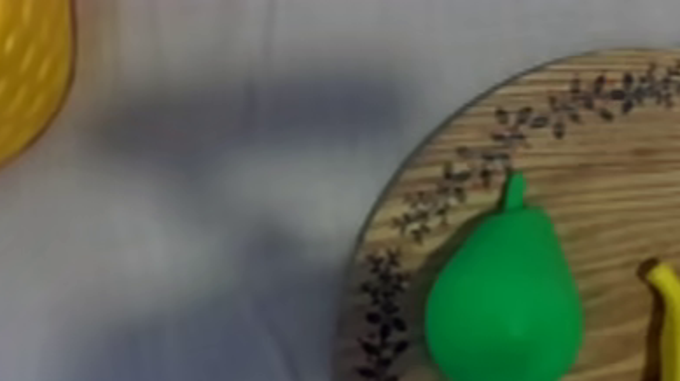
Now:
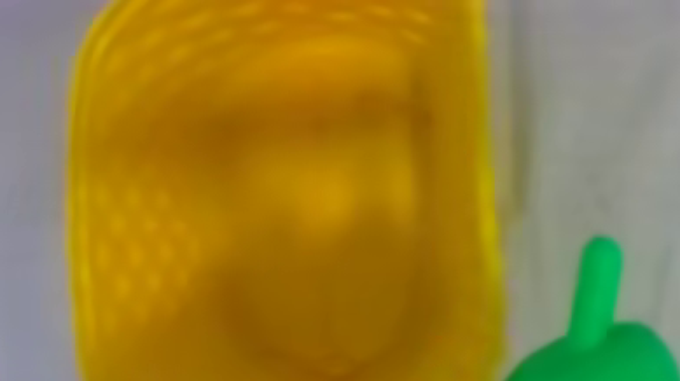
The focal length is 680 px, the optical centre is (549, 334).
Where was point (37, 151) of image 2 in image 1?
out of view
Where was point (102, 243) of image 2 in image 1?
out of view
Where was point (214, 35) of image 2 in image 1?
out of view
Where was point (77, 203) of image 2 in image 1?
out of view
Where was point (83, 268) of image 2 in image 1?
out of view
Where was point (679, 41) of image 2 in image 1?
out of view
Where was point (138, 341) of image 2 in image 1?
out of view
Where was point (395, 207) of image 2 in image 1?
out of view
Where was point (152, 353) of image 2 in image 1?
out of view
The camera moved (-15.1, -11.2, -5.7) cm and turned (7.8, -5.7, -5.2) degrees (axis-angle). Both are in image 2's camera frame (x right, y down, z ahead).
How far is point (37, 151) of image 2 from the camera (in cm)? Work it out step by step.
In image 1: out of view, so can't triangulate
Estimated depth ≈ 33.0 cm
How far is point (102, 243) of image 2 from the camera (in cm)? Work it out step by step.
In image 1: out of view, so can't triangulate
Estimated depth ≈ 25.4 cm
